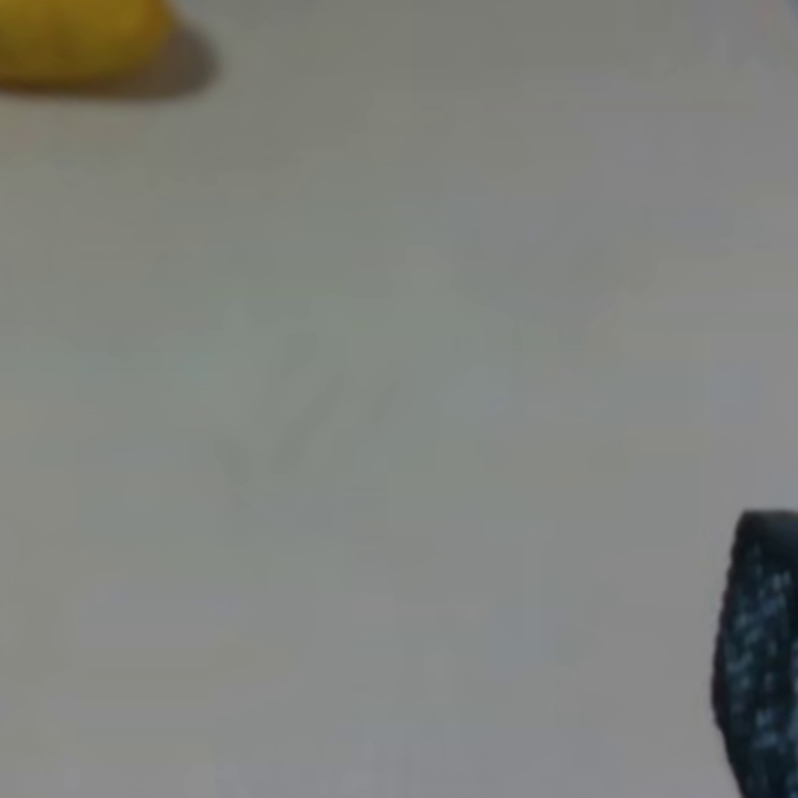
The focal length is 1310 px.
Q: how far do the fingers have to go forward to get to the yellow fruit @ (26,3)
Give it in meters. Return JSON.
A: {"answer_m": 0.413}
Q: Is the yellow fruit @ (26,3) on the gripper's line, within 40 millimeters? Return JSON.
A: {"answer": false}
